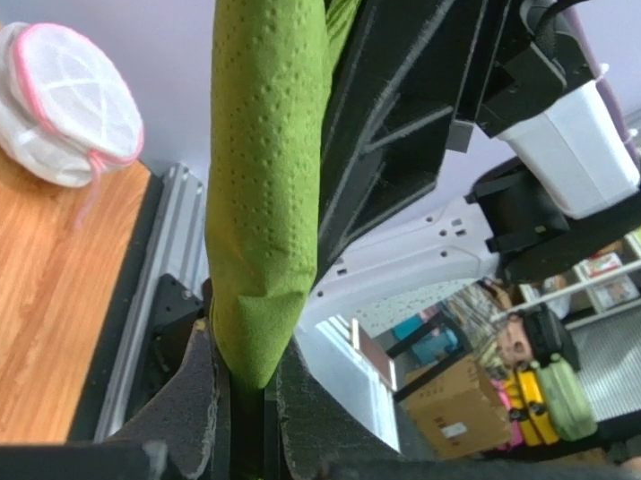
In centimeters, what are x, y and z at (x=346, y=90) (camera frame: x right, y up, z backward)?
(0.5, 3.4, -13.4)

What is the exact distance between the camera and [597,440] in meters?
4.021

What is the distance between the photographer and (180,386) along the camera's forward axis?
0.096 m

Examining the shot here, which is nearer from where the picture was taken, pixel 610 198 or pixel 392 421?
pixel 610 198

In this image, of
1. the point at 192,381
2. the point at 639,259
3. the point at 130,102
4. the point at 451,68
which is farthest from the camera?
the point at 639,259

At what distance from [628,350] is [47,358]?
15.041ft

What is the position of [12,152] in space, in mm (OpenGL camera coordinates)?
(-272, 77, -486)

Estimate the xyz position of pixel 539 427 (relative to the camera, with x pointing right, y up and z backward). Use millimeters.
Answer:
(1419, -1237, -3946)

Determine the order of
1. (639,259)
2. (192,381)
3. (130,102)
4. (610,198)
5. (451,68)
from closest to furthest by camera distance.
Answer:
(192,381) < (451,68) < (610,198) < (130,102) < (639,259)

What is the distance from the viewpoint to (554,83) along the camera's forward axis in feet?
0.898

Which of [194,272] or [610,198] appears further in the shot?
[194,272]

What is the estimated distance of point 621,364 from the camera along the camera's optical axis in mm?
4287

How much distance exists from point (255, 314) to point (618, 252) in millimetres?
4962

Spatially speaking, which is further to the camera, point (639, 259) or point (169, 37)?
point (639, 259)

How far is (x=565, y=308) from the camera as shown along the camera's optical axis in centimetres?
461.4

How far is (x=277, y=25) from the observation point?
0.081 m

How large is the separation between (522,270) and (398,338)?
294.1 centimetres

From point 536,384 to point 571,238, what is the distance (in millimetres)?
3929

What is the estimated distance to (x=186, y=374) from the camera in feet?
0.336

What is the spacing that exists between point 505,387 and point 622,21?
3.762 meters

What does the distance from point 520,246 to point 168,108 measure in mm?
477

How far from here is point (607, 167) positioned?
409mm

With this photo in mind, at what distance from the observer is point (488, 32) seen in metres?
0.175
